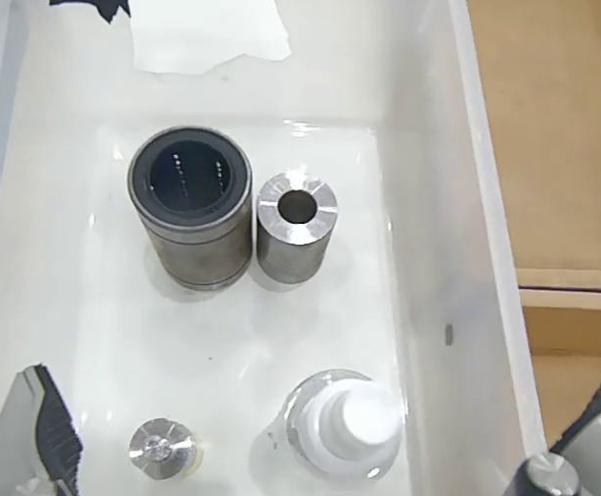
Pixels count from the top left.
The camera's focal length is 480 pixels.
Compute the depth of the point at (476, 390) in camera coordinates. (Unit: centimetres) 17.7
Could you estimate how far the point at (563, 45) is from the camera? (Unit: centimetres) 35.4
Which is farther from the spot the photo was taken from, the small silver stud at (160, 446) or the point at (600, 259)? point at (600, 259)
